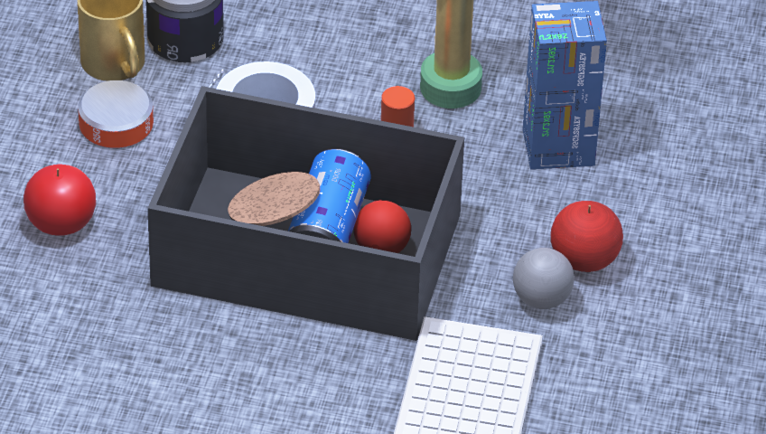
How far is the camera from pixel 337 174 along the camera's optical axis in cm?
357.8

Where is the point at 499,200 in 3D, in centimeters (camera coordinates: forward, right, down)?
(369.1, 13.1, -1.9)

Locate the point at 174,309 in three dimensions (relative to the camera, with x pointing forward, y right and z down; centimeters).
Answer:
(356.0, -22.6, 10.0)

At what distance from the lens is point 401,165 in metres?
3.632

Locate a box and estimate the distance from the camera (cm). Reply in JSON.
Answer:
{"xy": [564, 84], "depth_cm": 363.9}

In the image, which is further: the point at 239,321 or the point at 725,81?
the point at 725,81

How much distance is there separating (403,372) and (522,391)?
0.132 metres

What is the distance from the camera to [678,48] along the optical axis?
3880mm

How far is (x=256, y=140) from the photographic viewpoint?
144.24 inches

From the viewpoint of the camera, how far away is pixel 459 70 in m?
3.771

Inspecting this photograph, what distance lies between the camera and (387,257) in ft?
11.343

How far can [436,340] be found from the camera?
3.513 metres

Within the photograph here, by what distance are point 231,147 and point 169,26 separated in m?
0.200

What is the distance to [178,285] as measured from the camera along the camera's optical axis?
3.571 metres

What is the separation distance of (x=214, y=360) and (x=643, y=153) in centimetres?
58.2

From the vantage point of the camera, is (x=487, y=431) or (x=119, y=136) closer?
(x=487, y=431)

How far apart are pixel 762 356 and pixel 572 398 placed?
0.218m
